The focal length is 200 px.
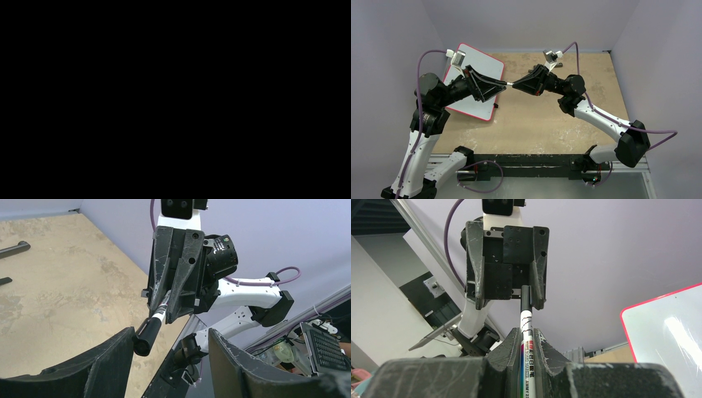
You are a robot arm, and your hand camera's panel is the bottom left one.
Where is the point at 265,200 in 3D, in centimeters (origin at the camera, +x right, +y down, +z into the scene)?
(30.8, -33.6, 66.5)

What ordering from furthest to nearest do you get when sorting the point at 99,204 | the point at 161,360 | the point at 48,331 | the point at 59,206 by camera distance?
1. the point at 99,204
2. the point at 59,206
3. the point at 161,360
4. the point at 48,331

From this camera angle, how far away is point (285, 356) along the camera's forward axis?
949 mm

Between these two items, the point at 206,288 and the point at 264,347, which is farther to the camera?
the point at 264,347

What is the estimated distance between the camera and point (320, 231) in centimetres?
64.1

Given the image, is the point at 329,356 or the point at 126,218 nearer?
the point at 329,356

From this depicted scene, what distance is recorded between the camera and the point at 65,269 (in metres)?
0.69

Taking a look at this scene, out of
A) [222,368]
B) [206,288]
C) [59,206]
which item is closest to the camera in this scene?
[222,368]

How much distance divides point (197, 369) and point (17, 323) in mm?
591

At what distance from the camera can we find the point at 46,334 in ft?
1.73

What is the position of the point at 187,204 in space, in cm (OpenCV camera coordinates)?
(1.6, -11.6, 24.6)

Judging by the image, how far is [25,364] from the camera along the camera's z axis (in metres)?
0.46

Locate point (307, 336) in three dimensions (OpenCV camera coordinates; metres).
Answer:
(0.471, 0.135, 0.687)

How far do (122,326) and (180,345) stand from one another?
0.25 meters

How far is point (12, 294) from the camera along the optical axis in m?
0.54

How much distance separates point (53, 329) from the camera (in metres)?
0.55

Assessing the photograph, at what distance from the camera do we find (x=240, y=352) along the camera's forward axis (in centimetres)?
9.7

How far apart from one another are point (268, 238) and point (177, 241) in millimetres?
598

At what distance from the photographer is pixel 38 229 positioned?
28.42 inches

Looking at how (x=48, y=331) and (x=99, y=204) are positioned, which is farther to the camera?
(x=99, y=204)

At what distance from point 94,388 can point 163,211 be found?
0.23 metres

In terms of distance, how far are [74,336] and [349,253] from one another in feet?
2.98

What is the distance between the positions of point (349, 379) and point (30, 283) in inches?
28.29
